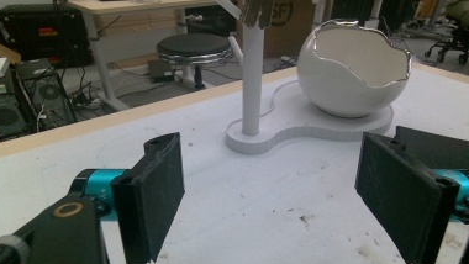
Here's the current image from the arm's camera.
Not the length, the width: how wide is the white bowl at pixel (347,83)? 125 mm
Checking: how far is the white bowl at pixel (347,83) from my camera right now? 292 mm
